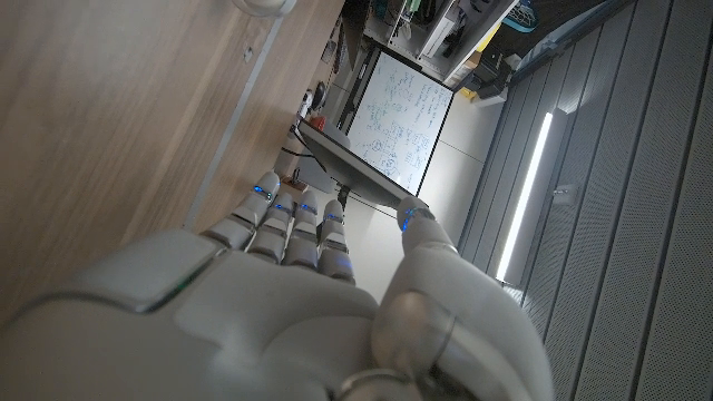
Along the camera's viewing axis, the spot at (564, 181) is 1.52 meters out.
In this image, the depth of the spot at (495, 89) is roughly 1.98 meters.
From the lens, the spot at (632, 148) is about 1.24 meters away.
